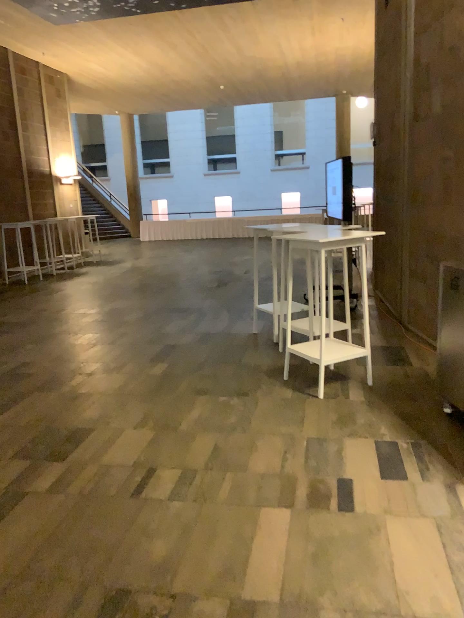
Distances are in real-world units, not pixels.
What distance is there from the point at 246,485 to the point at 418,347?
2749 millimetres

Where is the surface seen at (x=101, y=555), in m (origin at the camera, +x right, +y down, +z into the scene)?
(-0.56, 1.09, 2.21)

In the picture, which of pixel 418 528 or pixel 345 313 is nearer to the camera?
pixel 418 528

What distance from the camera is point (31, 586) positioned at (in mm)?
2039

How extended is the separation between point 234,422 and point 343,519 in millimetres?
1208

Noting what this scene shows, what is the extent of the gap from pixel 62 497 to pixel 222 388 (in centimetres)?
164

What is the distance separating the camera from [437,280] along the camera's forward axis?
14.9ft

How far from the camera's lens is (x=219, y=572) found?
2080mm

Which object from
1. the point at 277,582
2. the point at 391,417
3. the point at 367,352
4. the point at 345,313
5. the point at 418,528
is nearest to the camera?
the point at 277,582

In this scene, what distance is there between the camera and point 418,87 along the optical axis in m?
4.70

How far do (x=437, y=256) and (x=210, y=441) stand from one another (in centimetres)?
273

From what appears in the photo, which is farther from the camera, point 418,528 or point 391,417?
point 391,417

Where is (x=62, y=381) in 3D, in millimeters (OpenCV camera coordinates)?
(-1427, 673, 4359)

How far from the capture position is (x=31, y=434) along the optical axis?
3.41 metres

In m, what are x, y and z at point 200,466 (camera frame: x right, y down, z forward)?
(-0.17, 0.93, 2.92)

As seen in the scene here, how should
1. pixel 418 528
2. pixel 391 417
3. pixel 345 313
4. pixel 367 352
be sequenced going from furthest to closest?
pixel 345 313
pixel 367 352
pixel 391 417
pixel 418 528

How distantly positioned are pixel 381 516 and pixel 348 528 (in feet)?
0.61

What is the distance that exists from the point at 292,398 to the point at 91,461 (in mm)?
1521

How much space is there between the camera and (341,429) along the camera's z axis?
3.29 m

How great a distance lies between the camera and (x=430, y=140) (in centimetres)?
456

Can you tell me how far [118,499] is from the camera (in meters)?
2.63

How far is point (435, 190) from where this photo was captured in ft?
14.9
